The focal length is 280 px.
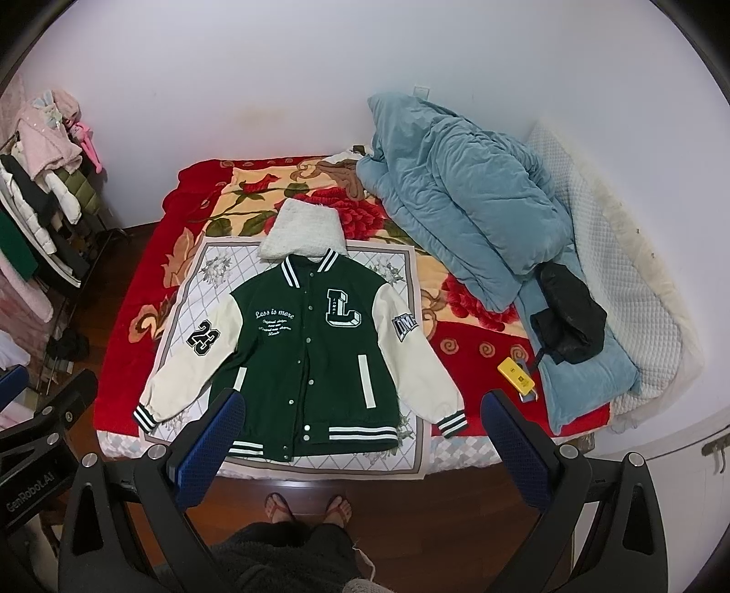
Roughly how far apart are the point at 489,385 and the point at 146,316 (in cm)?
116.3

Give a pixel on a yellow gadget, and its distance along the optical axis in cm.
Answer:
(518, 379), 79.6 cm

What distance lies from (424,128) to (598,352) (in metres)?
1.10

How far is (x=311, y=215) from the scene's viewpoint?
95.3 centimetres

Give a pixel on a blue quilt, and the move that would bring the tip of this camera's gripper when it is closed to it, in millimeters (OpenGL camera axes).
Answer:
(461, 205), offset (337, 405, -777)

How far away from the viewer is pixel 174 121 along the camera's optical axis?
38.57 inches

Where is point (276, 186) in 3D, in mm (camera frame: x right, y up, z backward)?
(-409, 575, -1174)

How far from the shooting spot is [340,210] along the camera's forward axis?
43.20 inches

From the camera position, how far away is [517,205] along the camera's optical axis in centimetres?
77.7

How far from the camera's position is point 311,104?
3.574 ft

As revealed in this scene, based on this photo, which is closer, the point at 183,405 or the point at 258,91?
the point at 183,405

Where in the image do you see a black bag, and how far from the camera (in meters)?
(570, 319), 0.805 meters

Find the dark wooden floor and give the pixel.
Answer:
[456, 516]

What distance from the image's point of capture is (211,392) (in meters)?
0.68

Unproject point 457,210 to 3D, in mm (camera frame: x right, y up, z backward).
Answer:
(335, 362, -939)

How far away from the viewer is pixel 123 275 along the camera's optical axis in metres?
1.30

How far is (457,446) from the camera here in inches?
26.78

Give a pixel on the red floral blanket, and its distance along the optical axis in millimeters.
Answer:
(132,292), 804 millimeters

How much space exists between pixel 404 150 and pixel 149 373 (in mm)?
1237

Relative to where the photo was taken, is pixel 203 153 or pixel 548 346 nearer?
pixel 548 346

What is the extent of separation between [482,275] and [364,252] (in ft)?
1.39
